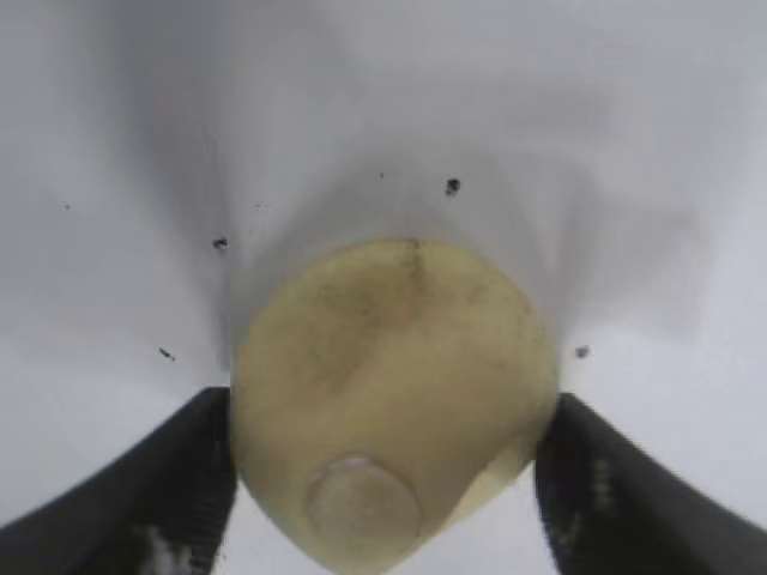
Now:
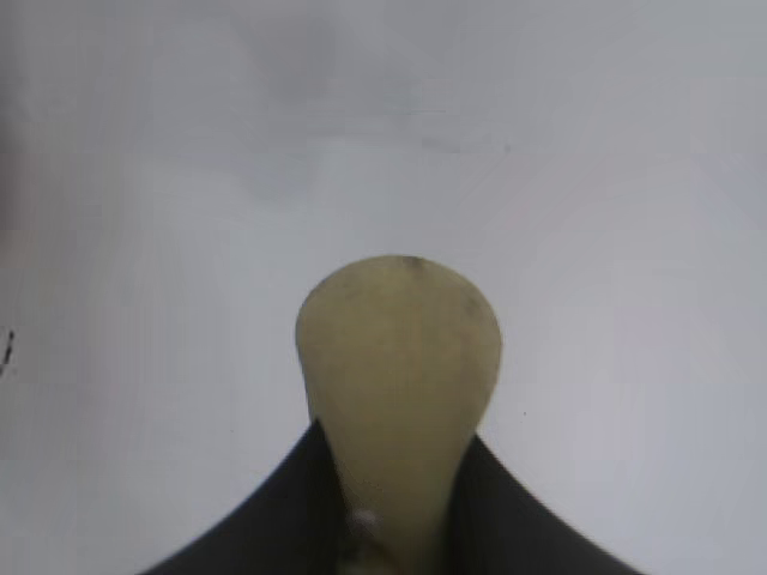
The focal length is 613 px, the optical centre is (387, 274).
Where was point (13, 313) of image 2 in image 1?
out of view
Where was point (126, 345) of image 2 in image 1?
out of view
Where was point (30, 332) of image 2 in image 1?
out of view
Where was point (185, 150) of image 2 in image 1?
out of view
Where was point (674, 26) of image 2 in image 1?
out of view
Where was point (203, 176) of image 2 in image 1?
out of view
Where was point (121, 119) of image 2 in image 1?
out of view
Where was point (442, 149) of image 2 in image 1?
out of view
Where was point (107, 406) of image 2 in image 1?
out of view
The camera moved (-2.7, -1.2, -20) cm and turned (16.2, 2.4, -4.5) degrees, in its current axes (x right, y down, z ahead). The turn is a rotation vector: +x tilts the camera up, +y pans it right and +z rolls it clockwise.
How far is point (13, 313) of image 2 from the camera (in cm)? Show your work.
Same point in image 1: out of view, so can't triangulate
Depth ≈ 32.7 cm
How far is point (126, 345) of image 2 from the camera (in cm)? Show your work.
Same point in image 1: out of view, so can't triangulate
Depth ≈ 32.6 cm
